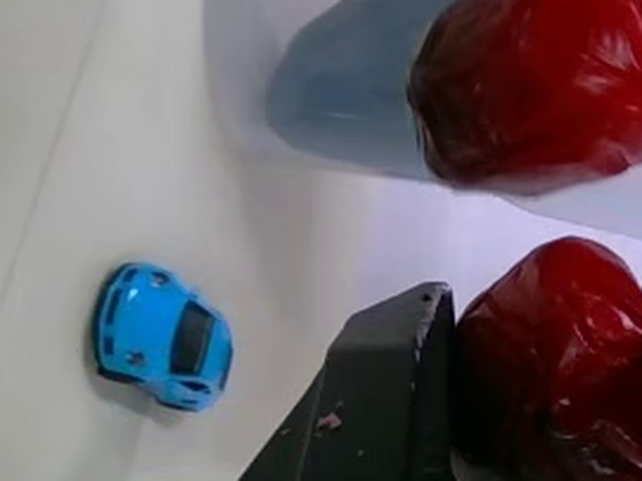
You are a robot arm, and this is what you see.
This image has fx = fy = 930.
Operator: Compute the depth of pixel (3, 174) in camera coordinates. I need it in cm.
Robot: 30.3cm.
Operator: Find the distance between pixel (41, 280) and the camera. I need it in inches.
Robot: 12.9in.
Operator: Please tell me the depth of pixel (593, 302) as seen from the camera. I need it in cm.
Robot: 9.2cm.
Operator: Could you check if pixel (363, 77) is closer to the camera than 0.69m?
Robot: Yes.
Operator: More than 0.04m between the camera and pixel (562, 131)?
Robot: Yes.
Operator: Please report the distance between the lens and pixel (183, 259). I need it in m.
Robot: 0.424m.
